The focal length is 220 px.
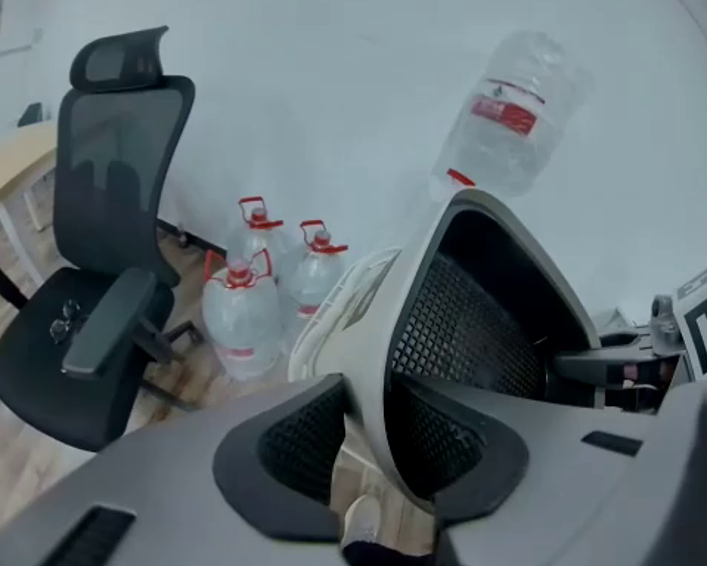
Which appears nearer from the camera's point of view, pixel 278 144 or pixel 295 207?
pixel 278 144

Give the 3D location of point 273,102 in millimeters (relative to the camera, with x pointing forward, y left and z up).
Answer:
(652, 305, 657)

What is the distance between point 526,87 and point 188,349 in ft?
4.71

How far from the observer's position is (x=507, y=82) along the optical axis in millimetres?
325

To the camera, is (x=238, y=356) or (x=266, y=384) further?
(x=266, y=384)

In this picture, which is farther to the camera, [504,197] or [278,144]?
[278,144]

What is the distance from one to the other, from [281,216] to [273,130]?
36.6 centimetres

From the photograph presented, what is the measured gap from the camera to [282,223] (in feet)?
2.65

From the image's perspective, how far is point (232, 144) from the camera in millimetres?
788

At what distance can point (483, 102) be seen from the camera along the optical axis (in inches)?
15.32

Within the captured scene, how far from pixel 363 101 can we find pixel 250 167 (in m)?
0.55

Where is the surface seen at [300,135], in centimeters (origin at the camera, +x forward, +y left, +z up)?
(71.5, 20.4, 54.3)

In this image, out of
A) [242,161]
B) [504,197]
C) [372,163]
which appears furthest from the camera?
[242,161]

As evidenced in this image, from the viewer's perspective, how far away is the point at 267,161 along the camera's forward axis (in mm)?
809

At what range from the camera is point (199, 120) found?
29.03 inches

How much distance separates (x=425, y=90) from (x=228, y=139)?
808 mm

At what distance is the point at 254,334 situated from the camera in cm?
67.6

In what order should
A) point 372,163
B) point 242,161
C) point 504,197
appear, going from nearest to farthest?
point 504,197 → point 372,163 → point 242,161

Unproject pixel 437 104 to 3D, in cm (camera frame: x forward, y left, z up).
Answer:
(54.9, -26.3, 56.5)

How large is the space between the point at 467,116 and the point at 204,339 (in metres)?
1.27

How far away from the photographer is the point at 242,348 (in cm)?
69.0

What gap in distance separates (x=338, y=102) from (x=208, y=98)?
1.935ft

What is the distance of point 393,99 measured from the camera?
0.57m
